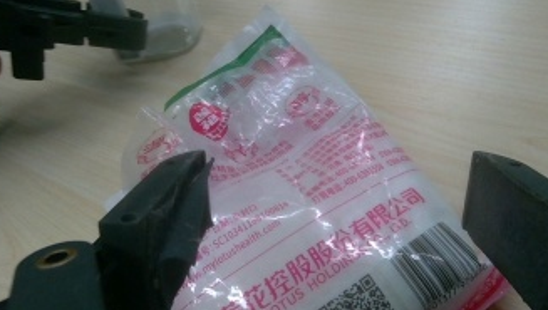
(1) Do you think point (245, 155) or point (396, 5) is closer to the camera?
Solution: point (245, 155)
(2) Do you think point (292, 108) or the jug at (149, 2) is closer to the camera?
Solution: point (292, 108)
(3) Do you think point (473, 51) or point (47, 76) is closer to the camera?
Solution: point (473, 51)
(4) Do you think point (12, 86) or point (511, 81) is closer to the camera?
Solution: point (511, 81)
(5) how far between the jug at (149, 2) and point (292, 108)
Answer in centimeters.
Solution: 19.0 centimetres
